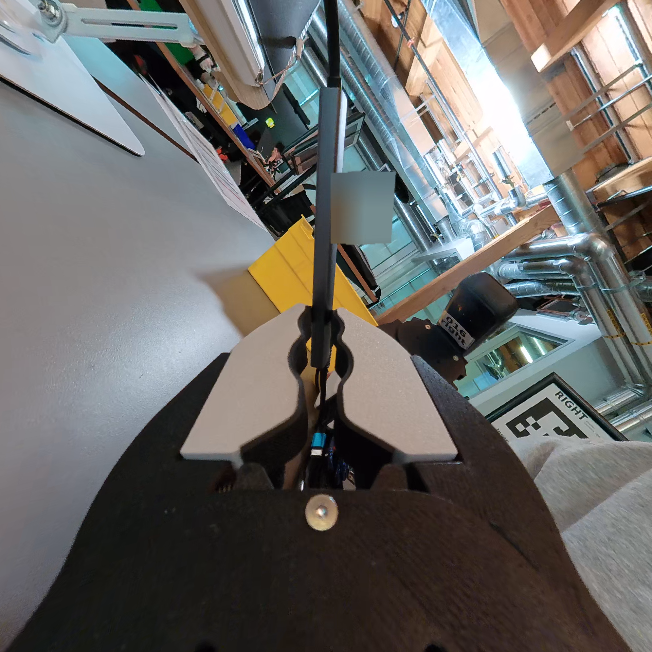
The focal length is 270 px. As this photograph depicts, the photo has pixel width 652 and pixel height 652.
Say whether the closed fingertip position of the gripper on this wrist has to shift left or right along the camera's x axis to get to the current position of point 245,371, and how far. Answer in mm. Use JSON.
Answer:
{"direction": "left", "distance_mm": 24}

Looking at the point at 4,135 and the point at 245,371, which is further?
the point at 4,135

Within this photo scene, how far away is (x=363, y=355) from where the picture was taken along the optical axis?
0.09m

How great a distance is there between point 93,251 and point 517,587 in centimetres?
20.6

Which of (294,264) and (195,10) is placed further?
(294,264)

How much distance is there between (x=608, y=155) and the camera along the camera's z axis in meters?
2.56

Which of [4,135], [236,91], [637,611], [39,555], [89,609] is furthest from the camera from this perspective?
[236,91]

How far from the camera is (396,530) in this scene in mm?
47

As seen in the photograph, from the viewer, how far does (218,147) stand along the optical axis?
2899 mm

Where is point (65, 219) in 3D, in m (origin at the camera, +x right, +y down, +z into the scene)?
(-0.139, -0.057, 0.146)

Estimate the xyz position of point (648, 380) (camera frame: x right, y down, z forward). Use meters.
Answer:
(2.822, 0.480, 2.392)

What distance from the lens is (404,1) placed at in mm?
3562

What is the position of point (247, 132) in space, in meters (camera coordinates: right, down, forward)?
(-1.059, -2.621, 3.701)

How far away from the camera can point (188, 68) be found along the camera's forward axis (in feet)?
6.53

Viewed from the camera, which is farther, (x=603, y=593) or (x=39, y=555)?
(x=603, y=593)

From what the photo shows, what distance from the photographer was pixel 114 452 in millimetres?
100

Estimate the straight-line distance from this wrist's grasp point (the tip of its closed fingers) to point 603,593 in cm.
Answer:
27.7

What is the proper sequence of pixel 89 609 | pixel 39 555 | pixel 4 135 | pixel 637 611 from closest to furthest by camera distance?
pixel 89 609
pixel 39 555
pixel 4 135
pixel 637 611

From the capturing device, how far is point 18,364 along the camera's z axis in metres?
0.09

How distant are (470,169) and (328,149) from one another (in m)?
5.24

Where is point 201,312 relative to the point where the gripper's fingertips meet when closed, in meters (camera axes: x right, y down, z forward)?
(-0.093, -0.001, 0.065)

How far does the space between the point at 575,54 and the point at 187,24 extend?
11.813 feet

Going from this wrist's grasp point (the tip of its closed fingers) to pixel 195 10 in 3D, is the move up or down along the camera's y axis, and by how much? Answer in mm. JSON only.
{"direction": "up", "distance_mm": 213}

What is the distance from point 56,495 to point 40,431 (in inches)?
0.81

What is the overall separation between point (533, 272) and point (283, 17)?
3.55 metres

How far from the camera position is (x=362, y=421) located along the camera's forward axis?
71 mm

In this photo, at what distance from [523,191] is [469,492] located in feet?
11.83
